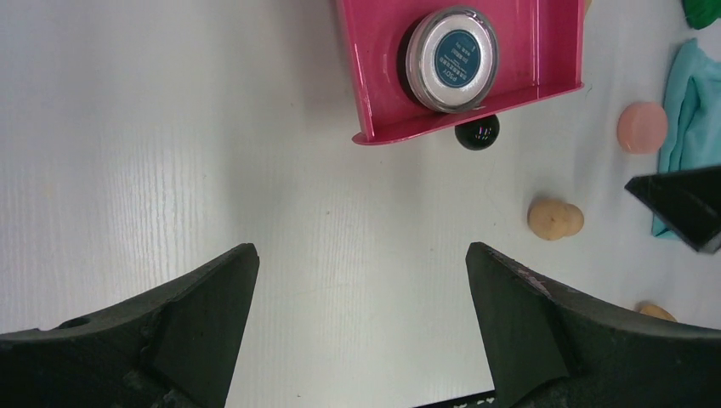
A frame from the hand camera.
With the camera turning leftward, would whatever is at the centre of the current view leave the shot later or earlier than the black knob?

later

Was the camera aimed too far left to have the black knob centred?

yes

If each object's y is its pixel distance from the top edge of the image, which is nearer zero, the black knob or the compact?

the compact

